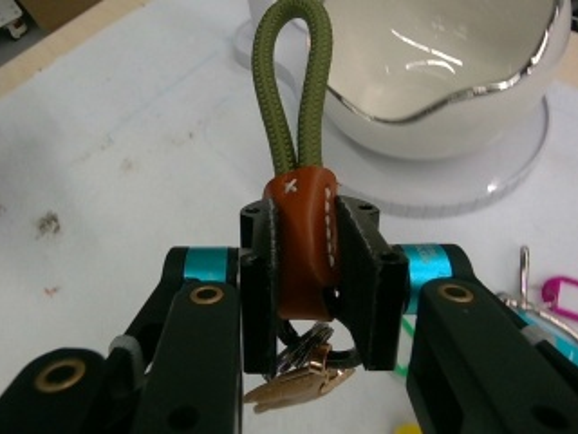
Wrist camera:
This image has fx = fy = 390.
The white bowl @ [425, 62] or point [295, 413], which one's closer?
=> Point [295, 413] is closest.
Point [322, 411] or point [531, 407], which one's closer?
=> Point [531, 407] is closest.
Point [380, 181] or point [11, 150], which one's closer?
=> Point [380, 181] is closest.
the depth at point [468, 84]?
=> Close to 25.3 cm.
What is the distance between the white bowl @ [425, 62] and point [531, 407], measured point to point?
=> Estimated: 26.2 cm.
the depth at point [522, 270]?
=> 22.9 cm.
